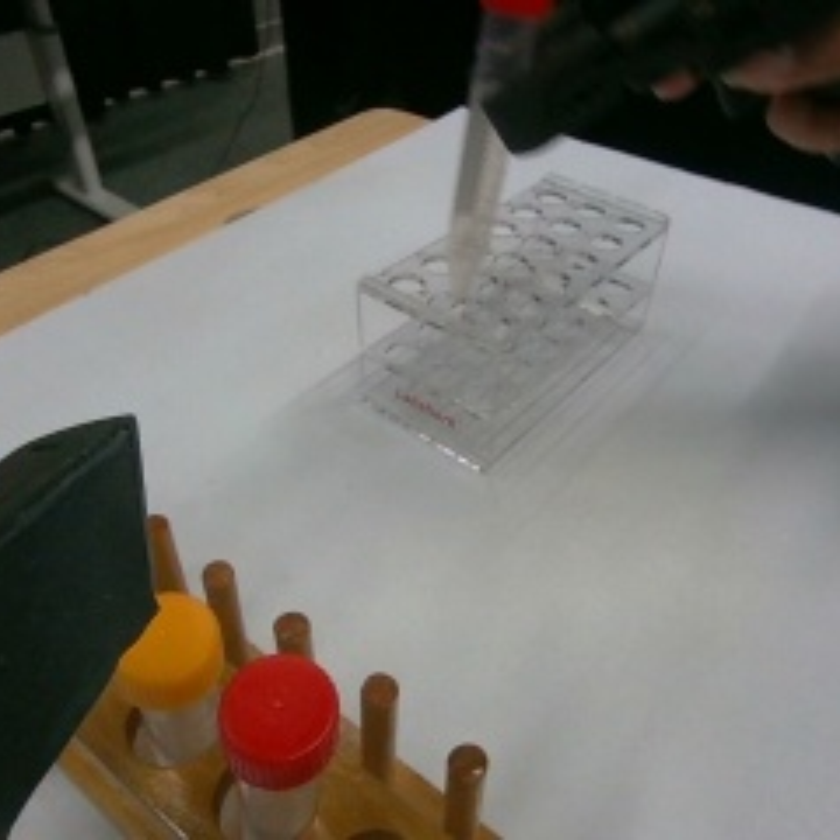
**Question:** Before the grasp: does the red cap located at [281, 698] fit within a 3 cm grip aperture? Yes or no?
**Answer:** yes

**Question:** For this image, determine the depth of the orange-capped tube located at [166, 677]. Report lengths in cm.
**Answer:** 14.3 cm

